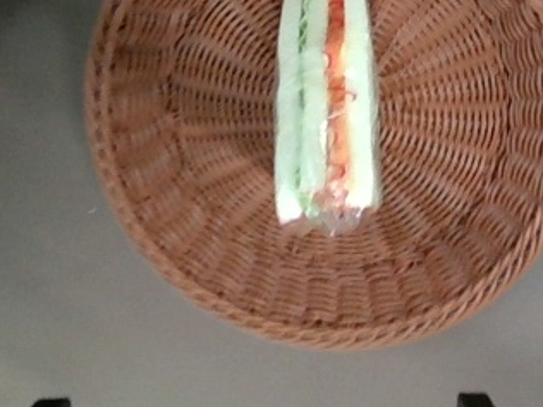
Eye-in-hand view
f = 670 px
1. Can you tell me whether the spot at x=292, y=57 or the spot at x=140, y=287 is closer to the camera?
spot at x=292, y=57
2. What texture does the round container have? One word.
Woven
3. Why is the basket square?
It isn't square; it's round.
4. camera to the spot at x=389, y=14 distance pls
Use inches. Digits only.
15.7
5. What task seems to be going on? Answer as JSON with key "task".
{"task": "picking or placing a wrapped sandwich in a basket"}
